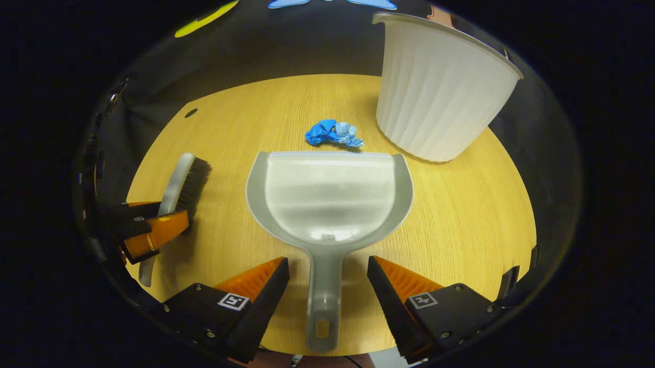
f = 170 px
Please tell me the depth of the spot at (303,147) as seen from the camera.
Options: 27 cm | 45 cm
27 cm
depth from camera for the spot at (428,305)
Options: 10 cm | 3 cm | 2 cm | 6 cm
6 cm
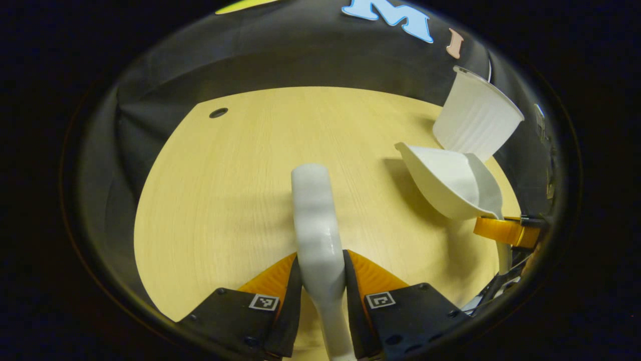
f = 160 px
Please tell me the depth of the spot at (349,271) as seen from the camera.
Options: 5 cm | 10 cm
10 cm
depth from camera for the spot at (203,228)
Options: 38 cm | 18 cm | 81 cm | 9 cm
18 cm
